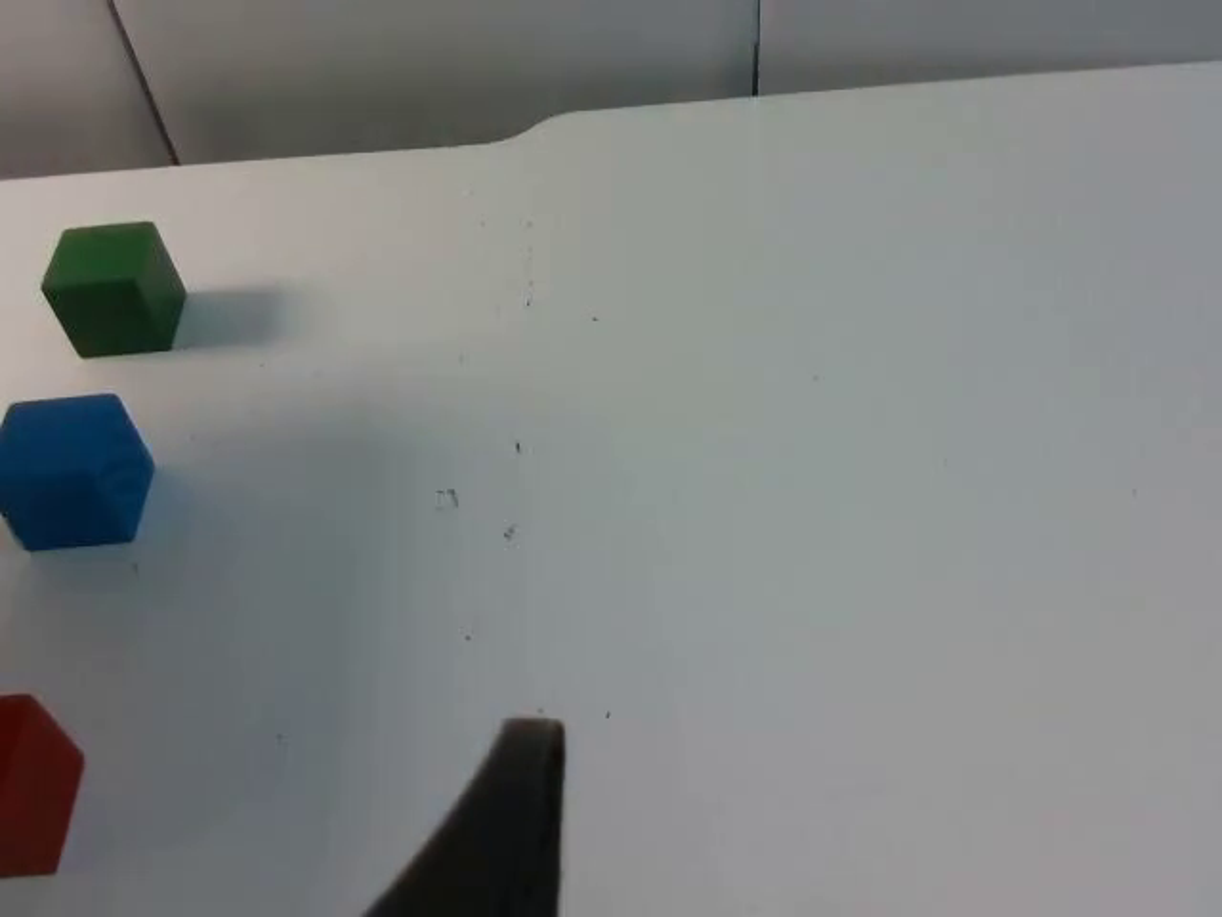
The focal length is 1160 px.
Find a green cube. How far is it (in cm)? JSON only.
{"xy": [115, 287], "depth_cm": 61.5}
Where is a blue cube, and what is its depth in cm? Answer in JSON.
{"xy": [75, 472], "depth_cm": 52.4}
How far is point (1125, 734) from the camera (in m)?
0.458
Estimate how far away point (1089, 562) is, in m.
0.513
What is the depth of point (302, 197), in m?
0.737
